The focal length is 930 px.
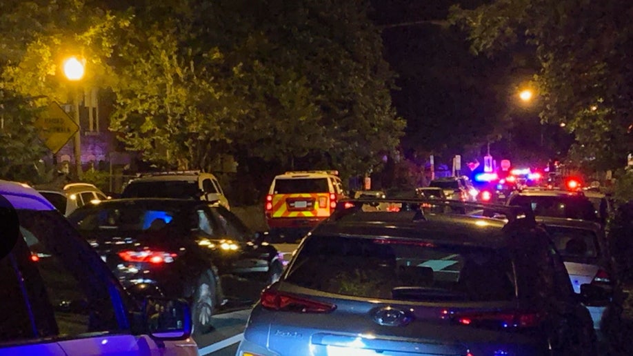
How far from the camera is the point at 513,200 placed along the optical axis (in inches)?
589

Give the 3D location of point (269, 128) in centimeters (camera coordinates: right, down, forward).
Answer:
(-146, -154, 2927)

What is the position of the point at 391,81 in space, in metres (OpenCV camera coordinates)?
(3.24, -4.19, 40.44)

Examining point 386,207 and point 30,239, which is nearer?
point 30,239

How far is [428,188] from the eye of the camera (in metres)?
32.4

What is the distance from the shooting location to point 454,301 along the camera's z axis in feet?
16.7

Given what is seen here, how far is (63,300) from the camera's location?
4.01 m

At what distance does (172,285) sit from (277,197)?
15330 millimetres

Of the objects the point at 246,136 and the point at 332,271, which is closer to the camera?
the point at 332,271

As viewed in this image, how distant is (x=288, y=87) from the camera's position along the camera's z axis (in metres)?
29.4

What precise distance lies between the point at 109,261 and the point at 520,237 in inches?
205

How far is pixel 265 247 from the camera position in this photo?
39.6ft

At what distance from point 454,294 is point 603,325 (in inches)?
228

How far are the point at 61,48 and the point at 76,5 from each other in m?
1.04

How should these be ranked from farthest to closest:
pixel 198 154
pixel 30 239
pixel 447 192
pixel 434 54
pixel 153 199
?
1. pixel 434 54
2. pixel 447 192
3. pixel 198 154
4. pixel 153 199
5. pixel 30 239

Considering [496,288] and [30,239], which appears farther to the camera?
[496,288]

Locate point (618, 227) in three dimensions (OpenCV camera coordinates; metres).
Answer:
(5.92, 0.97, 18.31)

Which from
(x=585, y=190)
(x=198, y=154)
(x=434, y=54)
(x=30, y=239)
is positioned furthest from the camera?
(x=434, y=54)

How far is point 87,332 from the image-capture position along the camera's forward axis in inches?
145

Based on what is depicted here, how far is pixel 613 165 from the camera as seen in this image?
77.6 ft

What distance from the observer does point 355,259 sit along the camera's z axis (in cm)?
549

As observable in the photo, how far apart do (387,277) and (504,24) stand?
471 inches

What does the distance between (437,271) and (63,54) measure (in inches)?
595
